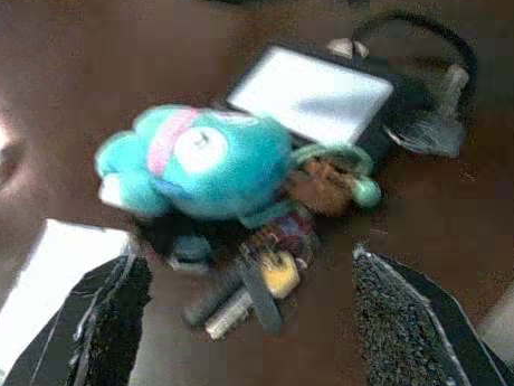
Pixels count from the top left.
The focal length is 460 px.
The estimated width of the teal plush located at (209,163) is 5.7 cm.
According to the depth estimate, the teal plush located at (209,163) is 21.5 cm from the camera.
